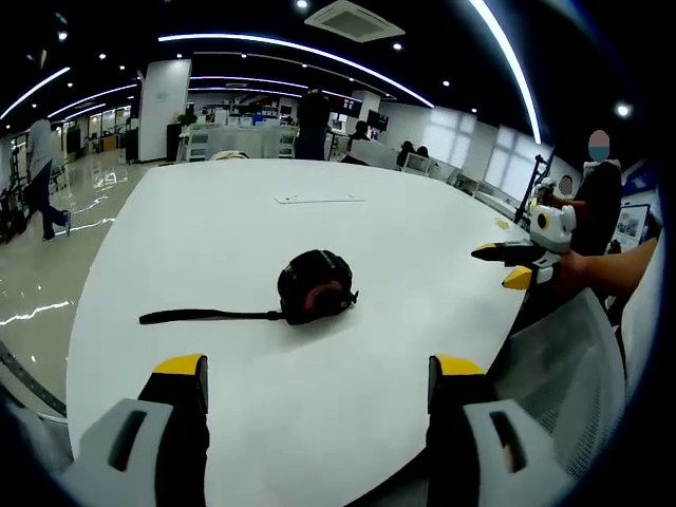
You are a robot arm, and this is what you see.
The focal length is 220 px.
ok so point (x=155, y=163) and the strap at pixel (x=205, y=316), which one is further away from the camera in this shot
point (x=155, y=163)
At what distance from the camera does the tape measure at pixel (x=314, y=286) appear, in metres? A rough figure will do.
About 0.23 metres from the camera.
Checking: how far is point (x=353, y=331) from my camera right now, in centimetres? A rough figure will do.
Roughly 27 centimetres.
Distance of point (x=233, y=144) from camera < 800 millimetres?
No
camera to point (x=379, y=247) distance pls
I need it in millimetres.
I'd estimate 469 millimetres.
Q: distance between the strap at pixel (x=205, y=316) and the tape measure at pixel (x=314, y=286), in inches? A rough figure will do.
About 6 inches.
